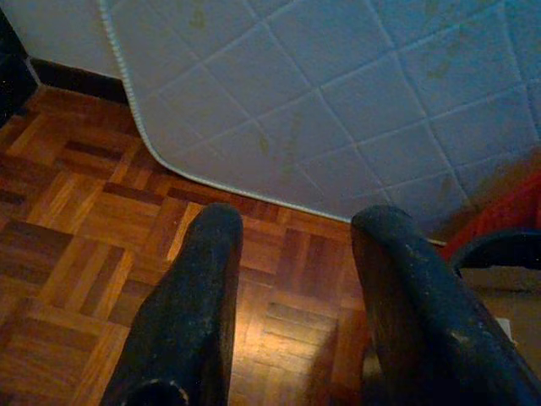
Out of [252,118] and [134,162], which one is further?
[134,162]

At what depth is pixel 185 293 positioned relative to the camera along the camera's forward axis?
61 millimetres

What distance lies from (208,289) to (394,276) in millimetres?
39

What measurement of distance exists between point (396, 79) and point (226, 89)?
0.718 feet

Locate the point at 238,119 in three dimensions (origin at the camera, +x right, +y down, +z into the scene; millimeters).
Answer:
(-51, -122, 507)

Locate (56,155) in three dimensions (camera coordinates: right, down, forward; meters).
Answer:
(-0.433, -0.093, 0.678)

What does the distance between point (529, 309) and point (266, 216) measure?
0.417m

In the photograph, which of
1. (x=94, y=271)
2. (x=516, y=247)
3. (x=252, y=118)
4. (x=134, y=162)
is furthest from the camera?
(x=134, y=162)

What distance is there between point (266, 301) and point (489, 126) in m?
0.417

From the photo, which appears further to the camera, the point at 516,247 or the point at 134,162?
the point at 134,162

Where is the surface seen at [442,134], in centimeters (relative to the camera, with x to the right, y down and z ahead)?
(22.3, -8.8, 44.6)

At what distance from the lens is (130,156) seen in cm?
68.9

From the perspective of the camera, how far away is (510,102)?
39.0 centimetres

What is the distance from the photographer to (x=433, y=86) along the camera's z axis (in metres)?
0.396

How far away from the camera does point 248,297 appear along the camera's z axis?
58.3 centimetres

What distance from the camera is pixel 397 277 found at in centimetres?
7.1

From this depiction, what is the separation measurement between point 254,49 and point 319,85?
9.0 centimetres

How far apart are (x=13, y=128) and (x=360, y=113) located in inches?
27.45

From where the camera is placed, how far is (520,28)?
0.330 metres

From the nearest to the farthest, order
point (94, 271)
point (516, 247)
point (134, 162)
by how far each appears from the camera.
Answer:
point (516, 247)
point (94, 271)
point (134, 162)

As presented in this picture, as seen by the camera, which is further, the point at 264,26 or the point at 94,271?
the point at 94,271

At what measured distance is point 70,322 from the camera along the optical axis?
530mm

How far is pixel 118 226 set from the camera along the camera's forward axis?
2.023 feet
